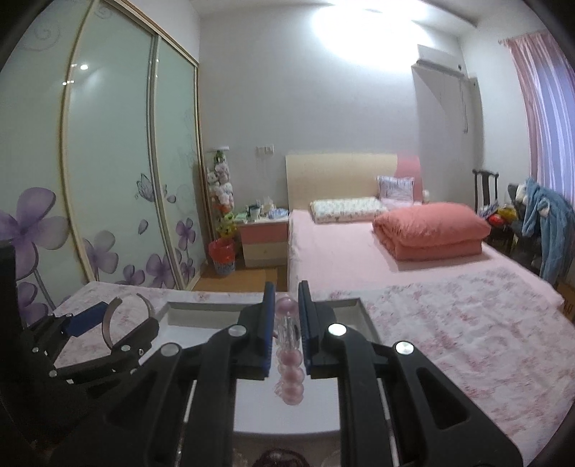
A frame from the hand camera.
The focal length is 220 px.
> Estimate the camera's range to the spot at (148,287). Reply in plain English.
The range from the camera to the spot at (148,287) is 1.23 meters.
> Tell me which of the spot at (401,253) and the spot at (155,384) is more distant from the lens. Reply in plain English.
Ranking the spot at (401,253) and the spot at (155,384) by depth, the farther comes out as the spot at (401,253).
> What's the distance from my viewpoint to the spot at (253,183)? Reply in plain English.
The spot at (253,183) sits 2.21 meters from the camera.
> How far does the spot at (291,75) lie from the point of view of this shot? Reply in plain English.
The z-distance from the camera to the spot at (291,75) is 1.86 meters.
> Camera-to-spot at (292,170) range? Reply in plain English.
The camera depth at the spot at (292,170) is 2.11 meters.
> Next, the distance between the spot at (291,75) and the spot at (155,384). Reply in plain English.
A string stretched from the spot at (291,75) to the spot at (155,384) would measure 2.47 meters.
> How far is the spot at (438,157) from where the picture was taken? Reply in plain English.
Along the camera's viewing axis, the spot at (438,157) is 2.04 meters out.
